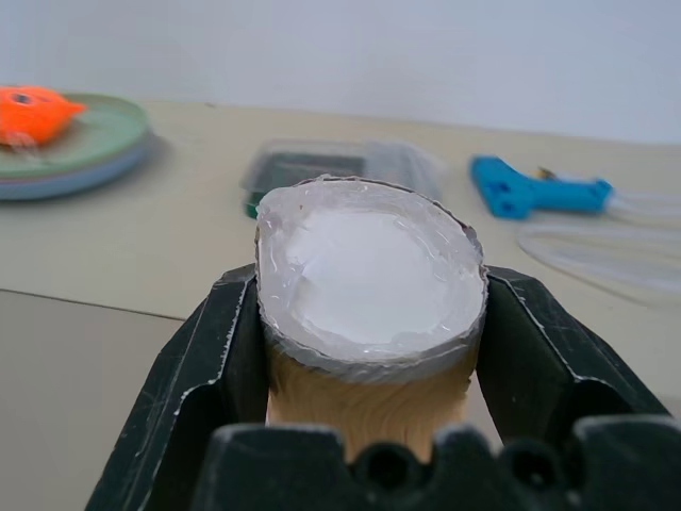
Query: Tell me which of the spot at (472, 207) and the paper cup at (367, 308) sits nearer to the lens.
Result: The paper cup at (367, 308).
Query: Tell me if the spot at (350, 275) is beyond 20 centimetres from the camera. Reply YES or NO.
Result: NO.
